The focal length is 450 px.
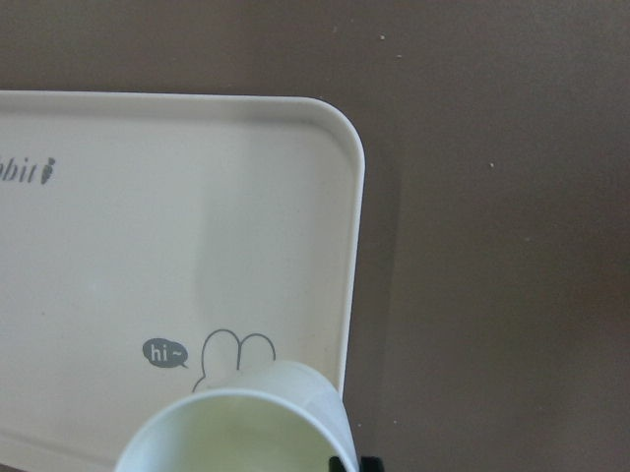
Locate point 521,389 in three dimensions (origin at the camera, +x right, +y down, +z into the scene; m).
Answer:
(0.094, 0.071, 0.208)

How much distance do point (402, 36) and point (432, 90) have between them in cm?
3.1

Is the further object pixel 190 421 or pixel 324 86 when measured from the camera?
pixel 324 86

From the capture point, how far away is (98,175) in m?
0.266

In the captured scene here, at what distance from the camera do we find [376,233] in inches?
8.89

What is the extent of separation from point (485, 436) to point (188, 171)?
20.1cm

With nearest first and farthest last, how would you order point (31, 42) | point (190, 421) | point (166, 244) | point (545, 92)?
point (190, 421) < point (545, 92) < point (166, 244) < point (31, 42)

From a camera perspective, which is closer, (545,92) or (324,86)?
(545,92)

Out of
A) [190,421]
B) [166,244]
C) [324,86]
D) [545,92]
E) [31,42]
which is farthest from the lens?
[31,42]

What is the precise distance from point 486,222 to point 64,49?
0.263 m

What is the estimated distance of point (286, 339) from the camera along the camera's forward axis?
23.5cm

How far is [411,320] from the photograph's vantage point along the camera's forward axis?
22.1 centimetres

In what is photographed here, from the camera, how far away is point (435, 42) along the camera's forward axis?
0.720 feet

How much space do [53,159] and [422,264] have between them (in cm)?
22.5

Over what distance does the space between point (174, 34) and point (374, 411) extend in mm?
230

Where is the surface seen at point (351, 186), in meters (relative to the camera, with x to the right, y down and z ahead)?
(0.018, -0.024, 0.226)

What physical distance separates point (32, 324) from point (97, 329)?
0.154 ft

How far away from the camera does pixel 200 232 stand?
0.249 m

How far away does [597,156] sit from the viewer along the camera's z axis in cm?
20.1

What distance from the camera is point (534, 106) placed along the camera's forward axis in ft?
0.683

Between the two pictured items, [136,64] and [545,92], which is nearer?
[545,92]

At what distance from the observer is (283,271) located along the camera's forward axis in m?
0.236

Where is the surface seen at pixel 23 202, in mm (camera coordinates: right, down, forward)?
(-181, -20, 280)
